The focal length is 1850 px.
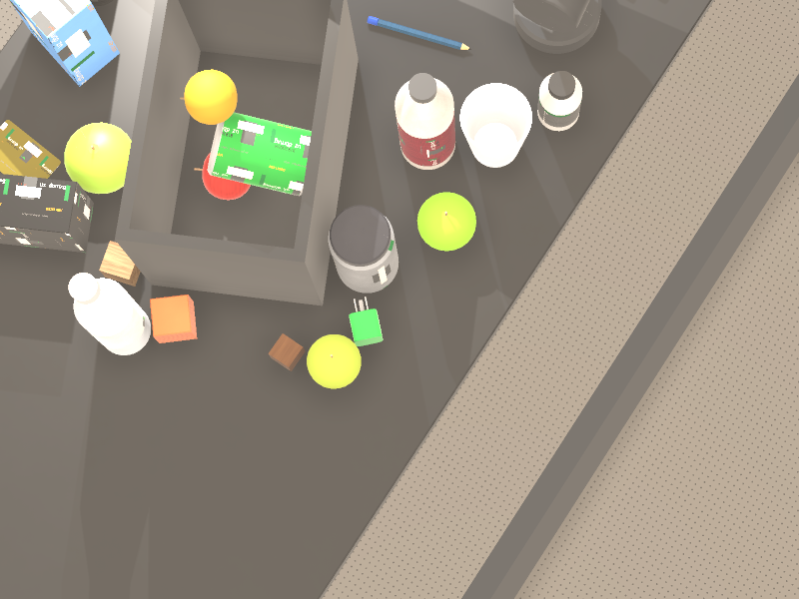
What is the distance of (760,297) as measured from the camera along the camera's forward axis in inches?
118.38

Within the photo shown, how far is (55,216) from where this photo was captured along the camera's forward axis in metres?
2.058

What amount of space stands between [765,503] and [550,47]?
1.083m

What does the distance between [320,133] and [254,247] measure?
0.457 feet

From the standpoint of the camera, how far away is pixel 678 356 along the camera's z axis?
2992 mm

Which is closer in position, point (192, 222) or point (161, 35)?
point (161, 35)

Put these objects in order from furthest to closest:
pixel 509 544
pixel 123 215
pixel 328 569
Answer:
pixel 328 569 > pixel 123 215 > pixel 509 544

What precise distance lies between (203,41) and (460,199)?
35.8cm

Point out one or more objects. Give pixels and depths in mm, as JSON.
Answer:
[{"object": "block", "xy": [119, 266], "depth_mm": 2102}, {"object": "charger", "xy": [365, 325], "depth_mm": 2074}]

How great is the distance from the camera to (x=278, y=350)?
81.96 inches

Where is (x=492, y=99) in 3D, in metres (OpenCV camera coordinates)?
(0.106, -0.227, 2.091)

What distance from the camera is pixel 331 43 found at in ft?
6.406

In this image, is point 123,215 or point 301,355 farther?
point 301,355

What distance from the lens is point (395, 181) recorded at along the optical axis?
2.146 m

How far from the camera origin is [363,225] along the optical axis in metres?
1.991

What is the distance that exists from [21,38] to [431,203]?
0.542 metres

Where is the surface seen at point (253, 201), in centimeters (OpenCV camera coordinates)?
(-17.0, -11.4, 214.6)

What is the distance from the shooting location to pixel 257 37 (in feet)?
6.928
